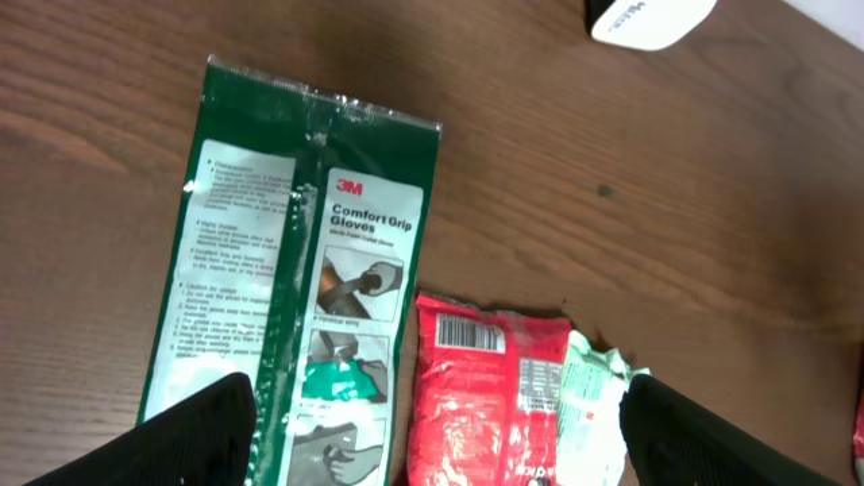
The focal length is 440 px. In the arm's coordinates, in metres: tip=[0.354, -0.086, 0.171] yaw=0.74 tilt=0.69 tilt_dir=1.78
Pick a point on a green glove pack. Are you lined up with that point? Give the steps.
Green glove pack: at (311, 174)
Going straight down, the gripper lands at: (319, 338)
Error right in the picture ≈ -0.008 m
Error up in the picture ≈ 0.094 m
Picture right, in the arm's axes = (cos(yaw), sin(yaw)) = (cos(0.74), sin(0.74)) = (0.738, 0.674)
Picture up, in the arm's axes = (-sin(yaw), cos(yaw)) = (-0.674, 0.738)
Move = error right × picture right + error up × picture up = -0.008 × (0.738, 0.674) + 0.094 × (-0.674, 0.738) = (-0.069, 0.064) m
New position = tip + move = (0.354, -0.086) + (-0.069, 0.064) = (0.285, -0.022) m
Distance to move = √((-0.069)² + 0.064²) = 0.094 m
Lined up (within 0.02 m)? 0.094 ≥ 0.02, so no
